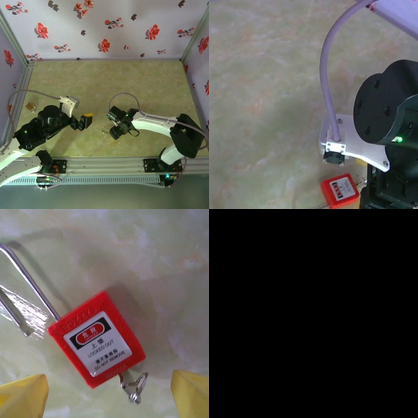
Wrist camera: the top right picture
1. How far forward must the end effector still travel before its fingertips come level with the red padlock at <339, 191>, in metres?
0.177
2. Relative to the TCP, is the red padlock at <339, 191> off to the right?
yes
